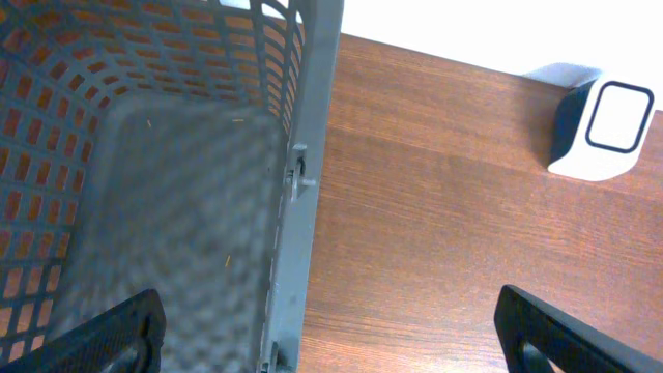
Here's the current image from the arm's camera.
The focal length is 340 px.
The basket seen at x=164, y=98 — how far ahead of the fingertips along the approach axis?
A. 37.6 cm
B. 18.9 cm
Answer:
A. 37.6 cm
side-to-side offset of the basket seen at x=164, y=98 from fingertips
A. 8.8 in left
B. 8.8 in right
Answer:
A. 8.8 in left
